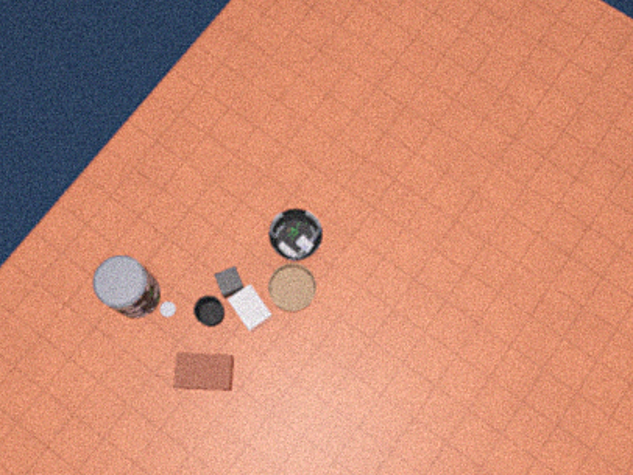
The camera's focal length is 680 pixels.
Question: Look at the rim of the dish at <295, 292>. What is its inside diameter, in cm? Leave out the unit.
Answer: 7.0

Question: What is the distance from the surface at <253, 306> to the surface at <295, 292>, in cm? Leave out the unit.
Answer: 7.8

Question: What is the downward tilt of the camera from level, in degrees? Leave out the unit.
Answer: 75

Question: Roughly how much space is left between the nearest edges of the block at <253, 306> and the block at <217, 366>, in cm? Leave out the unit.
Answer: 4.2

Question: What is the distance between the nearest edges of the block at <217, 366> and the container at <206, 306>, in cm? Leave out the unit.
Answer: 4.1

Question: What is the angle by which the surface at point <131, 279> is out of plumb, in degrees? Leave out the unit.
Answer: 90

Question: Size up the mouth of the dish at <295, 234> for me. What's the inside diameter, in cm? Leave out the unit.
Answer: 8.1

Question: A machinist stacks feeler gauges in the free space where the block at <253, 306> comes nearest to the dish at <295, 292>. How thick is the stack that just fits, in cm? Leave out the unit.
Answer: 1.4

